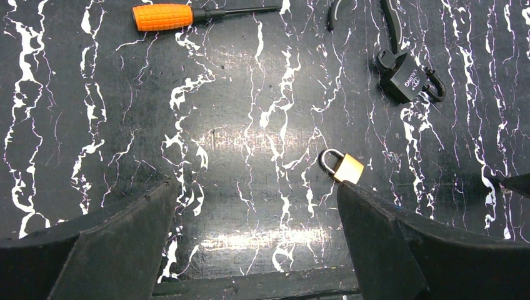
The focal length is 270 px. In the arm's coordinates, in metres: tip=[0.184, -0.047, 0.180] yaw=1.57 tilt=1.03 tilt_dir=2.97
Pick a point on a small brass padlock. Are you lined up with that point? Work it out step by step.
Small brass padlock: pixel (347, 172)
Going straight down, the gripper lands at: (217, 185)
Error right in the image: about 0.161 m
Error up in the image: about 0.017 m
Image right, in the arm's axes = (cos(yaw), sin(yaw)) = (cos(1.57), sin(1.57)) = (0.001, 1.000)
Image up, in the arm's axes = (-sin(yaw), cos(yaw)) = (-1.000, 0.001)
Move = error right * image right + error up * image up = 0.161 * (0.001, 1.000) + 0.017 * (-1.000, 0.001) = (-0.017, 0.161) m
New position = tip + move = (0.184, -0.047) + (-0.017, 0.161) = (0.167, 0.114) m
Distance to move = sqrt((-0.017)^2 + 0.161^2) = 0.162 m
Lined up (within 0.02 m)? 0.162 >= 0.02, so no
